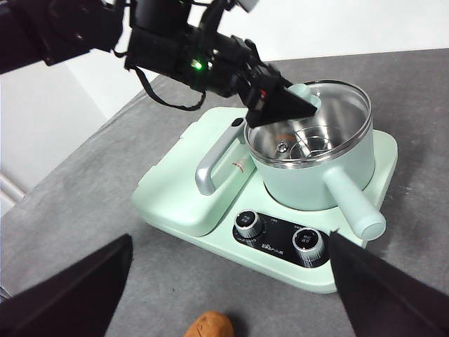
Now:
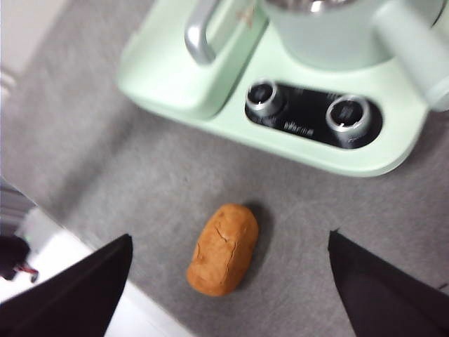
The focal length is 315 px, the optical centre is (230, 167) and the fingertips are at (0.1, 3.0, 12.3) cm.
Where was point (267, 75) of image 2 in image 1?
[252, 206]
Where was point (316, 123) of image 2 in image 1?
[285, 246]
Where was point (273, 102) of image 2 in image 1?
[255, 227]
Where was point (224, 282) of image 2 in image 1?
out of view
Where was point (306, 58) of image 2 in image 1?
[280, 197]
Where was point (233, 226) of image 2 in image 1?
[213, 329]
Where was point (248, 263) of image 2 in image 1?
out of view
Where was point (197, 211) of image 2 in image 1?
[180, 320]
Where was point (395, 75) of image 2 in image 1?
[340, 216]
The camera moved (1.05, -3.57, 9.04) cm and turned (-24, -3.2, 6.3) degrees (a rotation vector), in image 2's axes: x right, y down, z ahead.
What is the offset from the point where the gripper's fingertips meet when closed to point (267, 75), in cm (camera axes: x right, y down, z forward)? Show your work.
Same point in image 1: (252, 206)
Lens distortion: small
Without the rotation = (252, 206) rotated by (24, 3.2, -6.3) degrees = (268, 67)
Shift in y = 67 − 75 = -8 px, too small to triangulate
Estimated depth ≈ 33.4 cm
Right of the camera = (x − centre x) × depth / focal length = (267 − 230) × 33.4 / 315 = 3.9 cm
Down from the camera = (y − centre y) × depth / focal length = (75 − 167) × 33.4 / 315 = -9.8 cm
Offset = (right, down, depth) − fingertips = (3.9, -9.8, 33.4) − (0.1, 3.0, 12.3) = (3.8, -12.8, 21.1) cm
Between the fingers? no
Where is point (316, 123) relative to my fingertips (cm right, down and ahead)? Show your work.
Same point in image 1: (285, 246)
Lens distortion: small, but the shift is too small to rely on once the turn is undone
Estimated depth ≈ 28.8 cm
Right of the camera = (x − centre x) × depth / focal length = (316 − 230) × 28.8 / 315 = 7.9 cm
Down from the camera = (y − centre y) × depth / focal length = (123 − 167) × 28.8 / 315 = -4.0 cm
Offset = (right, down, depth) − fingertips = (7.9, -4.0, 28.8) − (0.1, 3.0, 12.3) = (7.8, -7.0, 16.5) cm
Between the fingers? no
